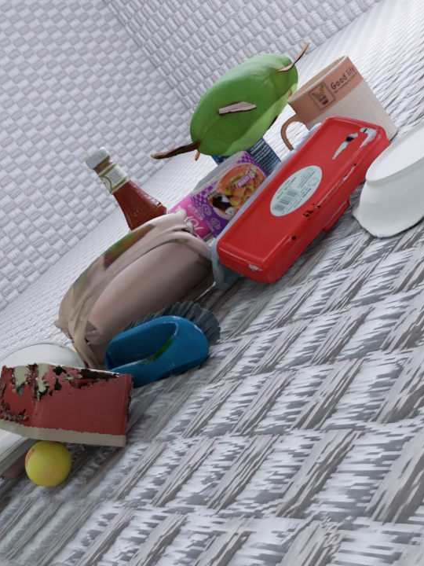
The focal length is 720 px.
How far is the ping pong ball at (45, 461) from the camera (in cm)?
62.2
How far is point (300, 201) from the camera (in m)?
0.684
